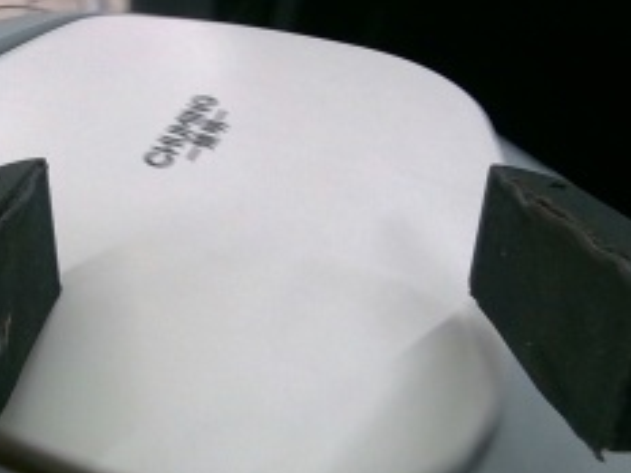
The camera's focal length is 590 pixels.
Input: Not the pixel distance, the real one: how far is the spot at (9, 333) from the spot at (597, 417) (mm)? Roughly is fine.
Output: 80 mm.
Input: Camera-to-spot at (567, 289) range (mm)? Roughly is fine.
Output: 88 mm.
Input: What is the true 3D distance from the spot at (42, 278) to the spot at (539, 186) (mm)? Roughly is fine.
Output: 80 mm.
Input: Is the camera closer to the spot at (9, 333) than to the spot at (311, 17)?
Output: Yes.
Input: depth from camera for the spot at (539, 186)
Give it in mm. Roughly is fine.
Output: 99 mm.
